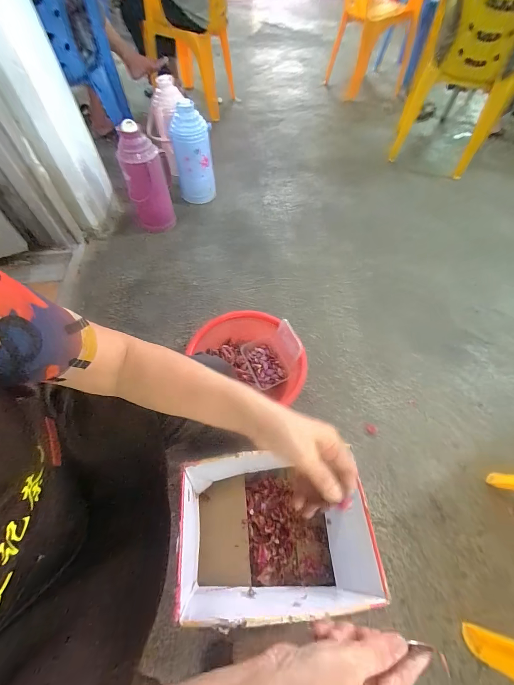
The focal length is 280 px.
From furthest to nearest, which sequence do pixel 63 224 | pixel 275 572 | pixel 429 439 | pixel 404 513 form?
pixel 63 224 > pixel 429 439 > pixel 404 513 > pixel 275 572

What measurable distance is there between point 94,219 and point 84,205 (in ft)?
0.24

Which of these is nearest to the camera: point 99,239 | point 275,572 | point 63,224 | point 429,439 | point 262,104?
point 275,572

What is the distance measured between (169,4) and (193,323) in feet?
6.17

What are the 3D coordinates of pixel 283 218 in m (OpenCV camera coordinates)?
(0.124, -0.583, 1.315)

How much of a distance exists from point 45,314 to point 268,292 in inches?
34.16

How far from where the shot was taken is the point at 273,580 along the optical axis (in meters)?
0.62

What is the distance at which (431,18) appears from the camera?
1.60 meters

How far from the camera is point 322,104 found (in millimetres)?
1969

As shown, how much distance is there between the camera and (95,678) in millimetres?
298

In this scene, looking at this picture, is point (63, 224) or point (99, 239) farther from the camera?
point (99, 239)

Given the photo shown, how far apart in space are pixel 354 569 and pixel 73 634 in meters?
0.54

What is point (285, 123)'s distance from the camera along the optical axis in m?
1.84

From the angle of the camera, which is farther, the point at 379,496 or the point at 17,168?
the point at 17,168

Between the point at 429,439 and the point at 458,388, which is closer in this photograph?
the point at 429,439

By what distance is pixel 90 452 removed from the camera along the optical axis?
417 mm

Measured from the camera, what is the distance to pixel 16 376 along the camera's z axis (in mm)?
252

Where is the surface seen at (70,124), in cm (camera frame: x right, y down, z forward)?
(-66.4, -77.5, 99.4)

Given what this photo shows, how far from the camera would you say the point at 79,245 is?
110.7cm

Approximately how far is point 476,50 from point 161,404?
5.935ft

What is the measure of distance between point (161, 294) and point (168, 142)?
2.524 feet

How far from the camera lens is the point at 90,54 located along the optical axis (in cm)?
116.8

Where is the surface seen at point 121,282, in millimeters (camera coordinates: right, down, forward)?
(-549, -245, 1129)
